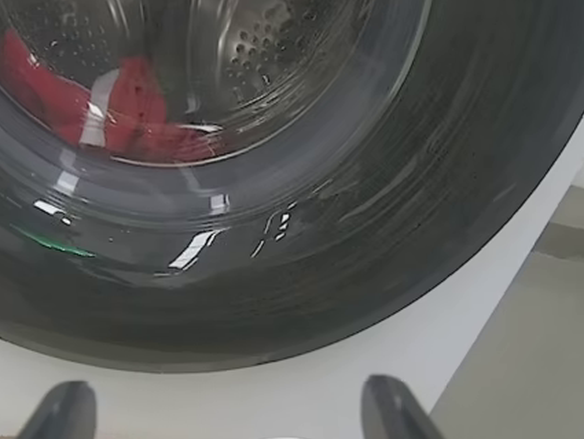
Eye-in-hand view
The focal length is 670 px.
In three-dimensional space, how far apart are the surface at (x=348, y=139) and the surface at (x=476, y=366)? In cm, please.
About 68.0 centimeters
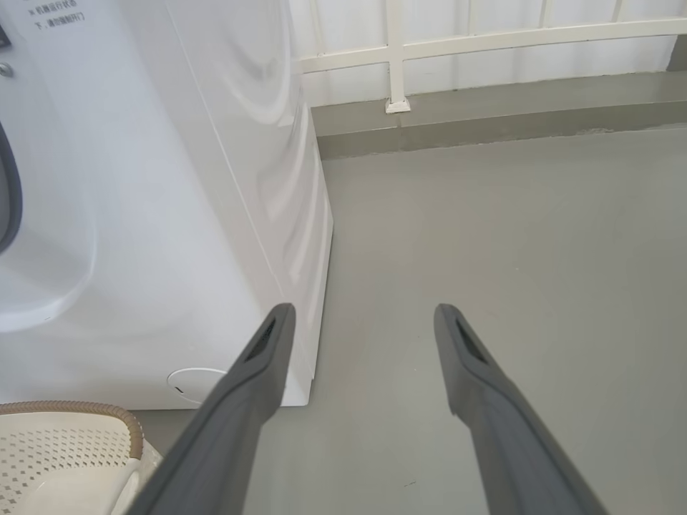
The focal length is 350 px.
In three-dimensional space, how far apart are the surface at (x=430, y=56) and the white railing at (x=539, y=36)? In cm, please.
About 29.8 centimeters
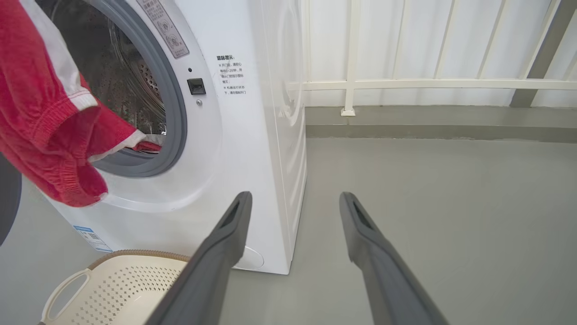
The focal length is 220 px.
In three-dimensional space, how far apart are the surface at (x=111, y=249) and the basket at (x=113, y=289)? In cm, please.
About 16.3 centimeters
